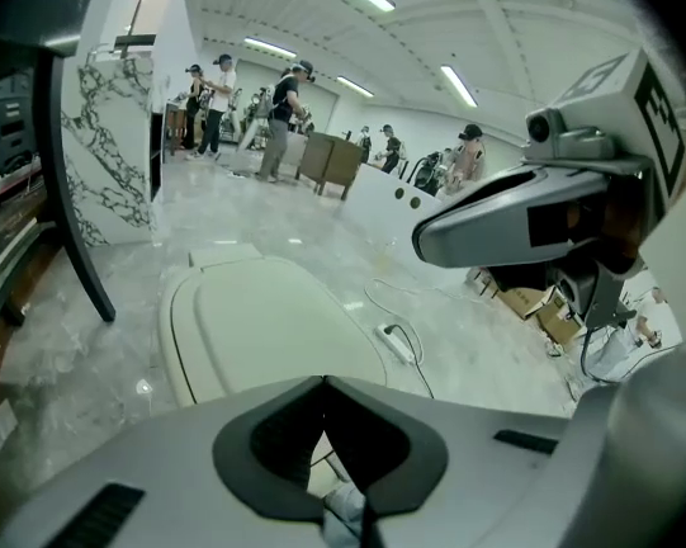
Question: At what distance from the camera does the point at column 322, row 180 appear in m? Digits only.
Answer: 2.43

Question: Roughly how far is the point at column 400, row 222 from the lid at column 254, row 331 in the actual scene in m? Digits only.
Answer: 1.84

Question: From where this photo was taken, how far away is the point at column 356, row 312 in m? Digits only.
Answer: 0.92

